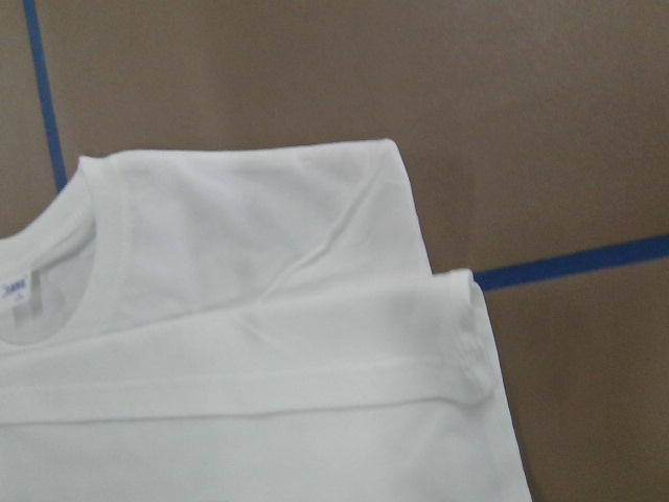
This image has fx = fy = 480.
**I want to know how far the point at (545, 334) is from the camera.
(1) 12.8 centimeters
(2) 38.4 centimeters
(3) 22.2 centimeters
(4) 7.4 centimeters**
(3)

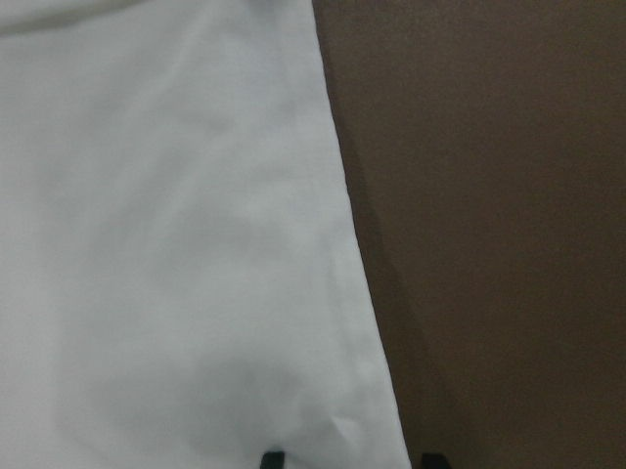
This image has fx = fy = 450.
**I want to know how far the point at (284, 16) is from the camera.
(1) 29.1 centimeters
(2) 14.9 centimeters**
(2)

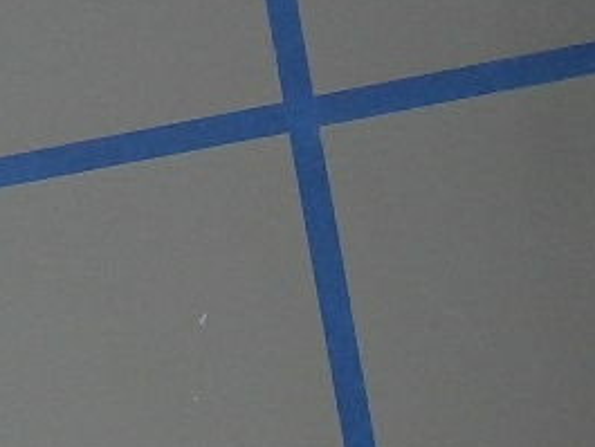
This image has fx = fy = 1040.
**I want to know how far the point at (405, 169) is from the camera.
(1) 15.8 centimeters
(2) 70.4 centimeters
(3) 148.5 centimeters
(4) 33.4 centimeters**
(4)

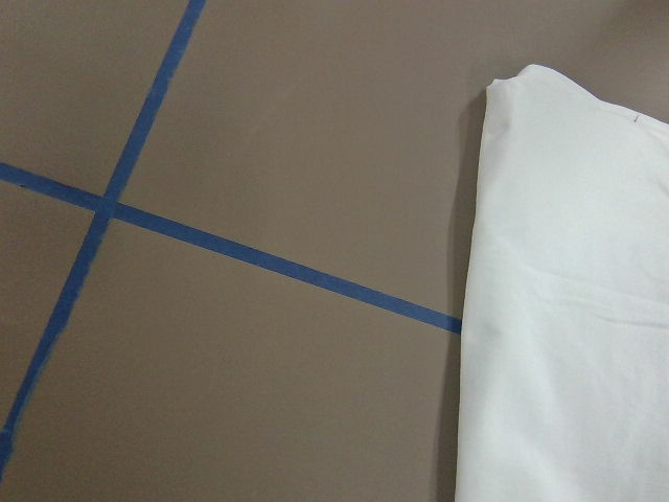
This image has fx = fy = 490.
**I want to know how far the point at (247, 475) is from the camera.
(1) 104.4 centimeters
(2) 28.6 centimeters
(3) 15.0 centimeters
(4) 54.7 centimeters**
(2)

